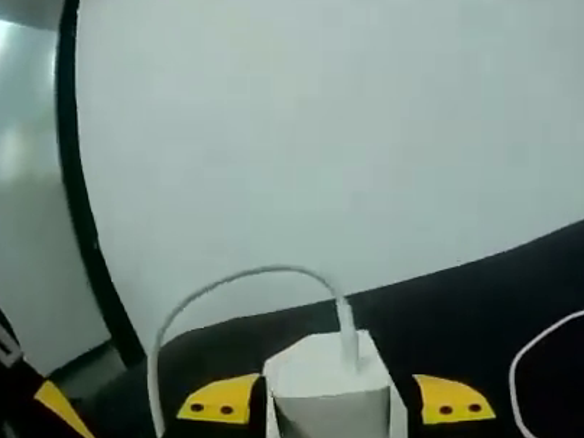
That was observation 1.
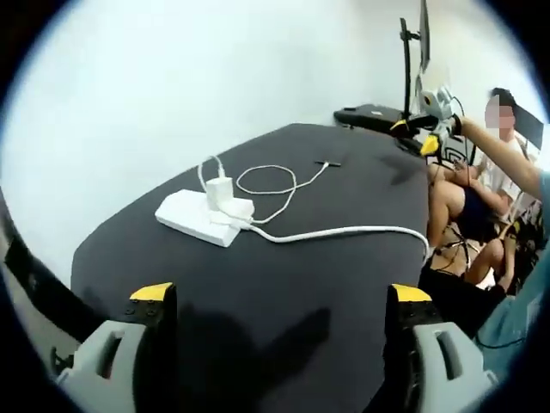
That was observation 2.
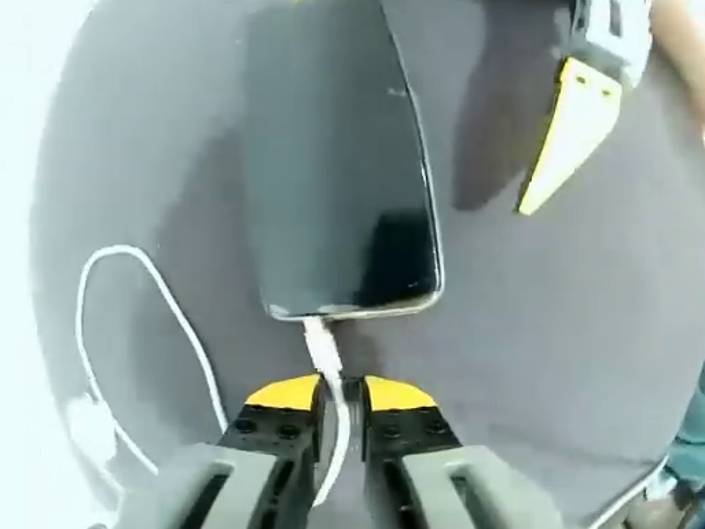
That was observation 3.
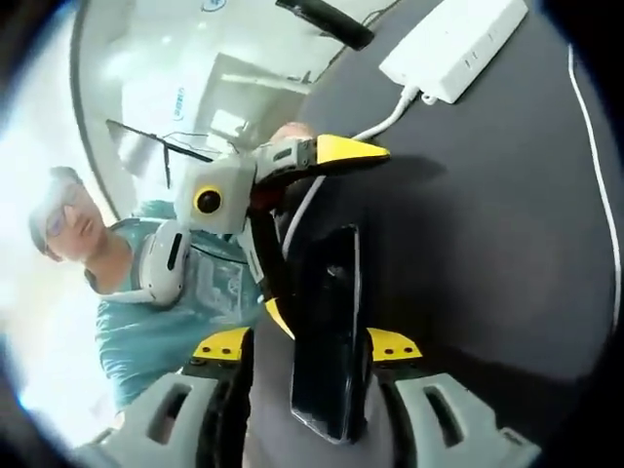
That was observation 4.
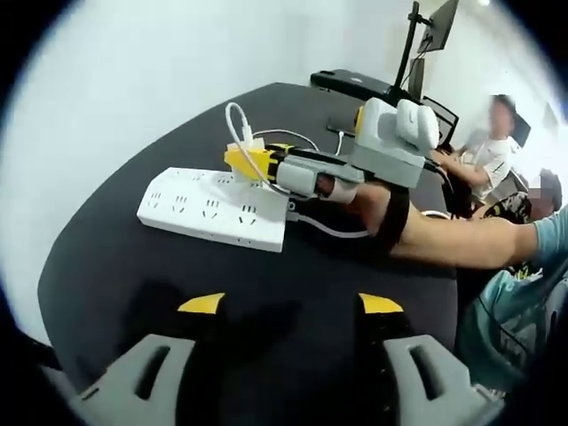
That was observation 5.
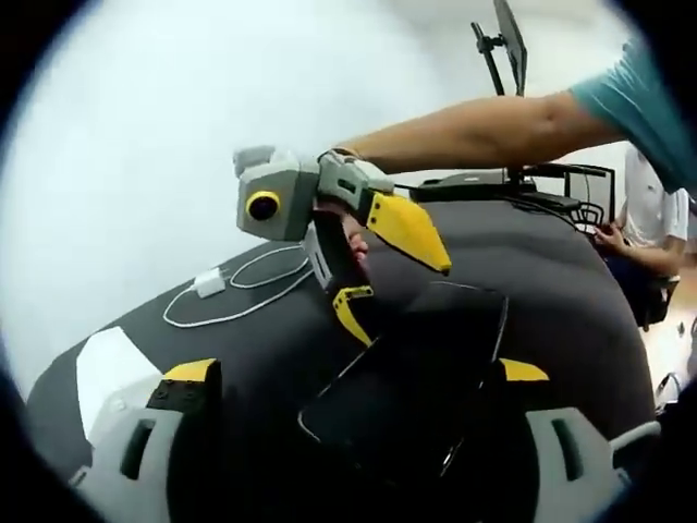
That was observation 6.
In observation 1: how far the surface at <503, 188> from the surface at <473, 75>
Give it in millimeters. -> about 175 millimetres
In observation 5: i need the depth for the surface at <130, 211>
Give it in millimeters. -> about 224 millimetres
